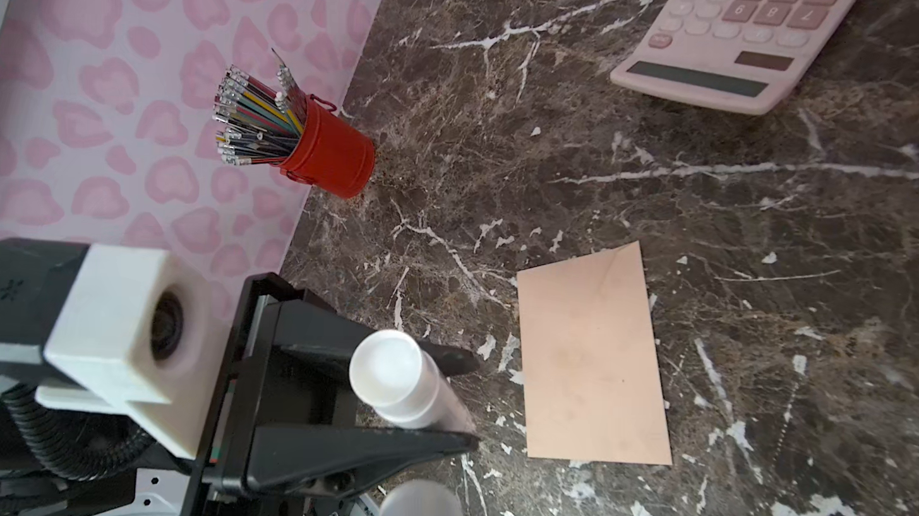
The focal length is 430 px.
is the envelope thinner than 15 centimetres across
Yep.
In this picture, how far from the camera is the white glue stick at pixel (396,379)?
12.8 centimetres.
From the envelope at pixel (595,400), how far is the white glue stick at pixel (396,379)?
26.9 centimetres.
